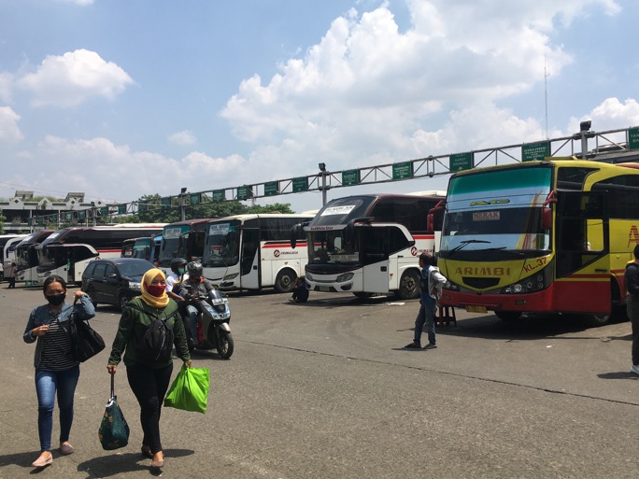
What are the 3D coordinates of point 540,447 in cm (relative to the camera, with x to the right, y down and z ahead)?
(190, 179, 535)

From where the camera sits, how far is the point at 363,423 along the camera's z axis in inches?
245

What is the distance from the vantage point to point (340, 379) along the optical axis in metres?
8.42

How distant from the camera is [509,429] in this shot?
595cm

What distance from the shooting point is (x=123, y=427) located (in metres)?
5.03

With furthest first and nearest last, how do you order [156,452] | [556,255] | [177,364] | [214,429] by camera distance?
[556,255] → [177,364] → [214,429] → [156,452]

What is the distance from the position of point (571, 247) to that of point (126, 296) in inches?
527

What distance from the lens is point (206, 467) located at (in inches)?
201

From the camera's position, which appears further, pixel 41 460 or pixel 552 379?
pixel 552 379

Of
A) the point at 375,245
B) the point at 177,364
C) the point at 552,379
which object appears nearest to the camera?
the point at 552,379

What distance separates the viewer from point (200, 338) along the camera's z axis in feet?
35.0

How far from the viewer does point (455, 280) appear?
13.3 meters

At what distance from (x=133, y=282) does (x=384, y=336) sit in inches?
394

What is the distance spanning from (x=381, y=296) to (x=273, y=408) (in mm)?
16155

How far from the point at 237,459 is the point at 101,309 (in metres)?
17.6

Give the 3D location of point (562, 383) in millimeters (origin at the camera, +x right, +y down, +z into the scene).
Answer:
(3138, 1856, 8031)

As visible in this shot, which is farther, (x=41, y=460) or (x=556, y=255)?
(x=556, y=255)

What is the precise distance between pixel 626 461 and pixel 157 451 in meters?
3.77

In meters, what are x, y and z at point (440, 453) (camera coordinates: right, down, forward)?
(1.02, 1.81, 5.27)

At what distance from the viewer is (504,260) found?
486 inches

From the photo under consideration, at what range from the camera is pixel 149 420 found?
507 centimetres

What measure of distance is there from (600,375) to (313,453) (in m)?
5.00

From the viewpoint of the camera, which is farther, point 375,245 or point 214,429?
point 375,245
